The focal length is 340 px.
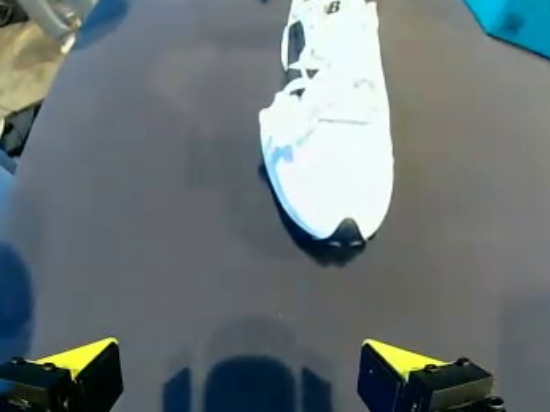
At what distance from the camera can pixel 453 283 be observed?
26.2cm

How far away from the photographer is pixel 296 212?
0.780ft

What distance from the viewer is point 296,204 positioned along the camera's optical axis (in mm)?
237

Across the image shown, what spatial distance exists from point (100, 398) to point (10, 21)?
2.92 m

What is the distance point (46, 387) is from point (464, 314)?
0.984 ft

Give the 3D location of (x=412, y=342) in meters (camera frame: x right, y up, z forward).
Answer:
(0.115, -0.109, 0.241)

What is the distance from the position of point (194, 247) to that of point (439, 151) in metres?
0.26

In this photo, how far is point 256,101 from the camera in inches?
13.03

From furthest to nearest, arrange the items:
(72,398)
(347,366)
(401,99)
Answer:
(401,99), (347,366), (72,398)

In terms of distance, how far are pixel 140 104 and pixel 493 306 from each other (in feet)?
1.34

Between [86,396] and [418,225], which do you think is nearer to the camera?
[86,396]

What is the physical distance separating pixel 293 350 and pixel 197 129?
0.719 ft

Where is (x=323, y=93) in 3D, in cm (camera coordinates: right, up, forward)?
(3.7, 8.3, 23.5)

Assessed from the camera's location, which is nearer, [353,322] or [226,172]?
[353,322]

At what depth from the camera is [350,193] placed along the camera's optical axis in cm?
22.5

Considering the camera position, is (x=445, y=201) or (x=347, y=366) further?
(x=445, y=201)

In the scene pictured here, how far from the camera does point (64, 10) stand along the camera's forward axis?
133.6 cm

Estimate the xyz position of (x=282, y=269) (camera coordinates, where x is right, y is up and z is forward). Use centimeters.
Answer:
(0.6, -5.0, 26.3)

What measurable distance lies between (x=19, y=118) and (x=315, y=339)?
1090 millimetres

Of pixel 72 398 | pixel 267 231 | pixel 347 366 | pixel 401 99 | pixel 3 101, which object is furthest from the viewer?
pixel 3 101

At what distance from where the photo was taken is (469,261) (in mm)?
270

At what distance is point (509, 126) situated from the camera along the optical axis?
1.119 feet

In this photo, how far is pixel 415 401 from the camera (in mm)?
68
